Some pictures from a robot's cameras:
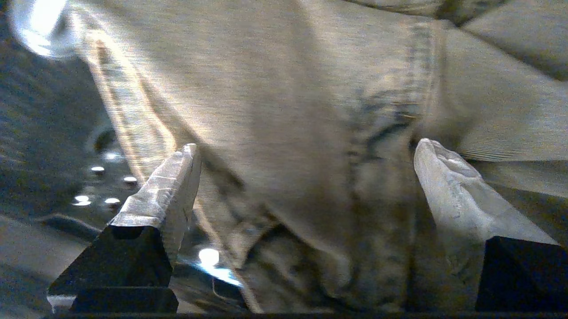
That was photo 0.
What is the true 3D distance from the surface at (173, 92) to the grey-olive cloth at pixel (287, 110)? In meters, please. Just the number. 0.058
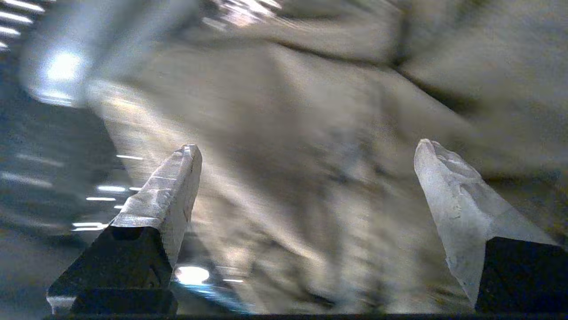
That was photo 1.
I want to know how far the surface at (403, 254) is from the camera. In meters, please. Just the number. 0.175
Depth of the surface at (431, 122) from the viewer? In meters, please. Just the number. 0.176
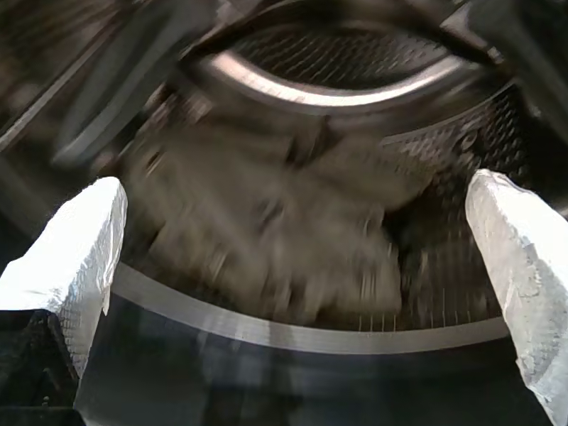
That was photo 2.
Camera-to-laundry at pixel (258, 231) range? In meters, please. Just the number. 0.428
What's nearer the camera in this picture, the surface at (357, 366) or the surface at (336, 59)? surface at (357, 366)
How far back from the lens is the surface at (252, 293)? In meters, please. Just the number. 0.391
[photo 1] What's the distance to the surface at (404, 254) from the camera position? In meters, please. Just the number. 0.174
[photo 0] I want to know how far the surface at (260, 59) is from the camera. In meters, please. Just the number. 0.151
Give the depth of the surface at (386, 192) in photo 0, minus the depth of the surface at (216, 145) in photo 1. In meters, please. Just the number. -0.040
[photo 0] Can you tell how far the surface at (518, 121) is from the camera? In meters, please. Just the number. 0.120
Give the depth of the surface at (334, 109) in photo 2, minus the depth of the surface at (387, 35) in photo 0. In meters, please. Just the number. 0.450
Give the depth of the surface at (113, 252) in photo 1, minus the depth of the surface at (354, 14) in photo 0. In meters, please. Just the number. -0.089
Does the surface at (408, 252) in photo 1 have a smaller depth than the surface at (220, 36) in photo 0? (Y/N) N.
